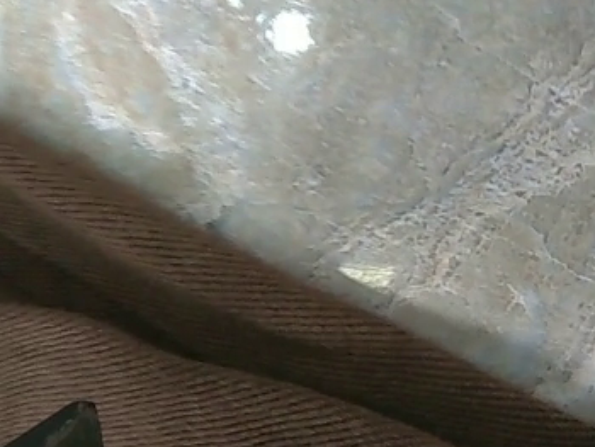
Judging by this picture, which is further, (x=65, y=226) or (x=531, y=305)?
(x=65, y=226)

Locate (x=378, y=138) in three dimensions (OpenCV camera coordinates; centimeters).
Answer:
(1.2, -1.3, 10.1)

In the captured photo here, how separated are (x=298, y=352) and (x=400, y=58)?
52mm

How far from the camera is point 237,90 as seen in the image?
110mm

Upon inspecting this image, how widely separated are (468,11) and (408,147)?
0.022 m

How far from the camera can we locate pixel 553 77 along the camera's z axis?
87 mm

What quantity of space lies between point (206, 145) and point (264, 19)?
0.024 metres

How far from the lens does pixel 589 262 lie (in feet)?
0.302

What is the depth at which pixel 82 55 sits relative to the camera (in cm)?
12.2

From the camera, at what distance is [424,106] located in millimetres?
96

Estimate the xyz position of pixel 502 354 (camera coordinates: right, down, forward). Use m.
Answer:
(0.032, 0.020, 0.102)

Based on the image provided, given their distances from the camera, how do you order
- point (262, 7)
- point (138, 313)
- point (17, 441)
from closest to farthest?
1. point (17, 441)
2. point (262, 7)
3. point (138, 313)

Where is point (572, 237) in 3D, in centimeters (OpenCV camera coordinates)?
(3.9, 0.2, 9.2)

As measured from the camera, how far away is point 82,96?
0.125 meters

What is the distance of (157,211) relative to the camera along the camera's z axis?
0.123 meters

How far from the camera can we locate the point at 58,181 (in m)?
0.127

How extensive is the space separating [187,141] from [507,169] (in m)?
0.055

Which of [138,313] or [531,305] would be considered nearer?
[531,305]

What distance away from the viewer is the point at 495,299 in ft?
0.329

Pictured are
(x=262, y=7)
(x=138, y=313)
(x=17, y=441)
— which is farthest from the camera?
(x=138, y=313)

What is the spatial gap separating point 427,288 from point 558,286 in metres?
0.020

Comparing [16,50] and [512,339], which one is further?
[16,50]
